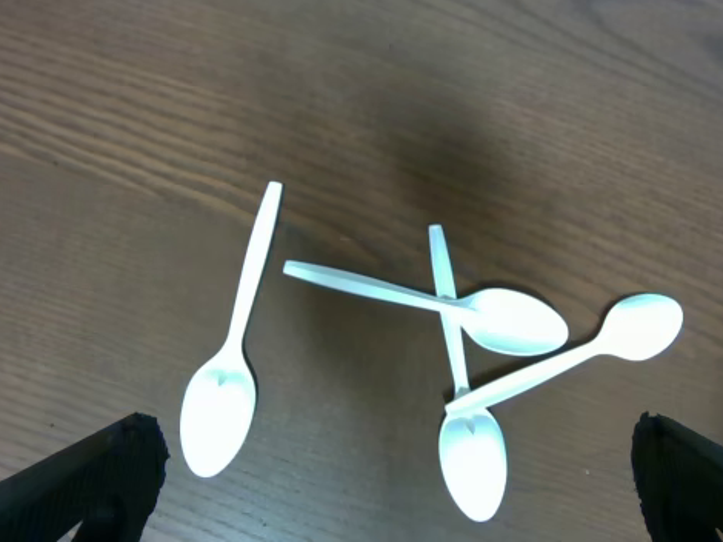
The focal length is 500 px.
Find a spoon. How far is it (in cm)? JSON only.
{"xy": [220, 394], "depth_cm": 26.5}
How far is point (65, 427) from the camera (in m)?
0.259
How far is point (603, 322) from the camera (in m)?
0.310
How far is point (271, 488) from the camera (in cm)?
26.2
